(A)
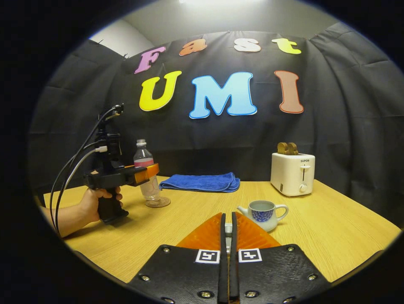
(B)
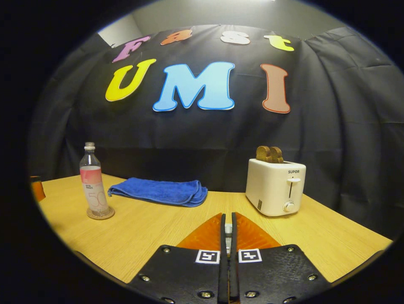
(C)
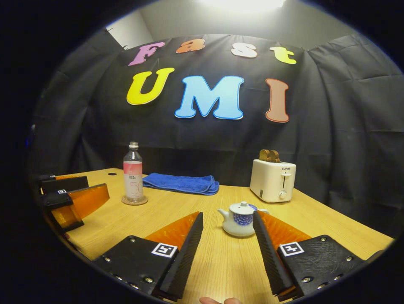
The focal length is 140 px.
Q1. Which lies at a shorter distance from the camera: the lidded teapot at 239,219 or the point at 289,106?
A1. The lidded teapot at 239,219.

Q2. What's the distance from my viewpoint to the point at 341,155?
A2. Looks like 14.2 in.

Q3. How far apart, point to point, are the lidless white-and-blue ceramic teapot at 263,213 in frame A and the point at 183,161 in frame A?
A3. Around 21.6 in, point to point.

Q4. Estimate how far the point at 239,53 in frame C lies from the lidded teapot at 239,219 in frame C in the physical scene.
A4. Roughly 37.9 in in a straight line.

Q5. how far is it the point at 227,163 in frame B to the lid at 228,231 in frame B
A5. ~15.9 in

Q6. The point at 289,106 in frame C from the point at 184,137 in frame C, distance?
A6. 22.6 in or so.

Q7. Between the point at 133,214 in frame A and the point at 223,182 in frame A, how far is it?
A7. roughly 14.4 in

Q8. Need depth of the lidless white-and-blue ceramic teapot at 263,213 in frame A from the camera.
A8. 8.2 in or so.

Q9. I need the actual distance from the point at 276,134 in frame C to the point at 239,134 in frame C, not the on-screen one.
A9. Around 7.3 in, point to point.

